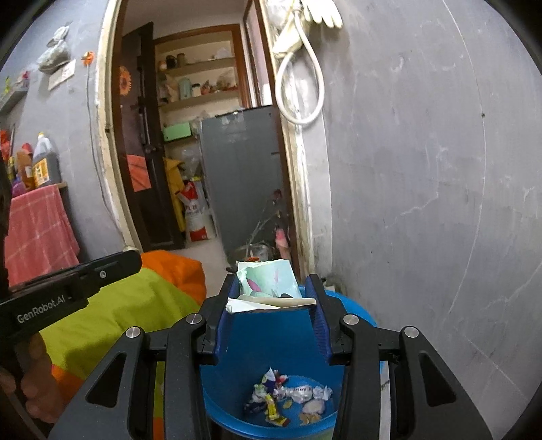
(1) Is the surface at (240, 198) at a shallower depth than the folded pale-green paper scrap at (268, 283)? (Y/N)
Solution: N
